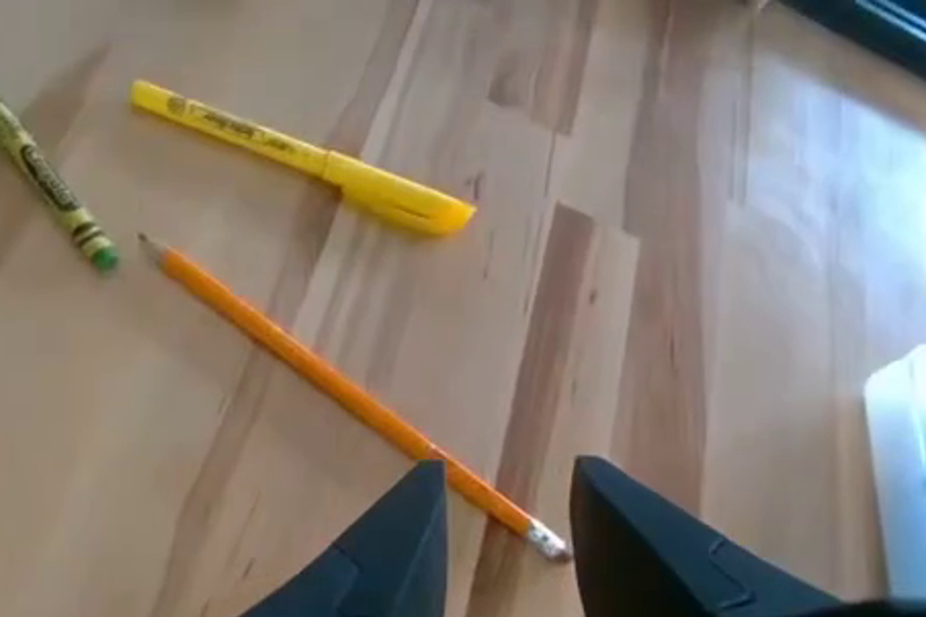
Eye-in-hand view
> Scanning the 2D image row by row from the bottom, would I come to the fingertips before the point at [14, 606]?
no
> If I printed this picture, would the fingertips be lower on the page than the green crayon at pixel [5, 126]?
yes
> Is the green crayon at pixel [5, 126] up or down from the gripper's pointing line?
up
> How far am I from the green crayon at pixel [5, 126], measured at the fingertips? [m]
0.219
